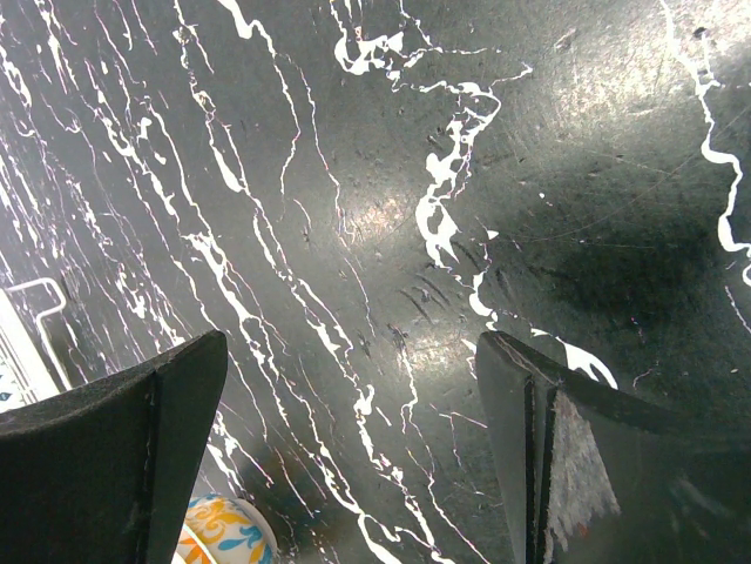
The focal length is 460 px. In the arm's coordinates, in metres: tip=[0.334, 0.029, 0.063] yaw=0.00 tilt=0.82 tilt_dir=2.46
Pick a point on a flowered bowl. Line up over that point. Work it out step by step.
Flowered bowl: pixel (225, 531)
Going straight down, the gripper lands at: (432, 291)
Gap right in the image ≈ -0.127 m
Gap up in the image ≈ -0.203 m
Image right, in the arm's axes = (cos(yaw), sin(yaw)) = (cos(0.00), sin(0.00)) = (1.000, 0.000)
Image up, in the arm's axes = (-sin(yaw), cos(yaw)) = (0.000, 1.000)
Move = gap right * image right + gap up * image up = -0.127 * (1.000, 0.000) + (-0.203) * (0.000, 1.000) = (-0.127, -0.203) m
Target = tip + move = (0.334, 0.029) + (-0.127, -0.203) = (0.207, -0.174) m
Distance to move = sqrt((-0.127)^2 + (-0.203)^2) = 0.239 m
Lined up already (within 0.02 m)? 0.239 >= 0.02, so no
